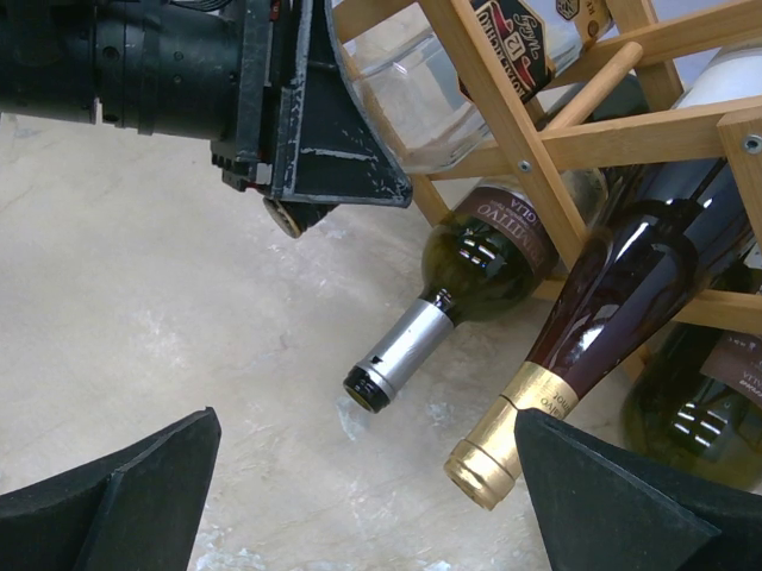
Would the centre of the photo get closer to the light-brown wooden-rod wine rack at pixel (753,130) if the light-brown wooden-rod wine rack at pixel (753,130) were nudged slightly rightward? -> no
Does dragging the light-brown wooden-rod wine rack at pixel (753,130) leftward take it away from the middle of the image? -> no
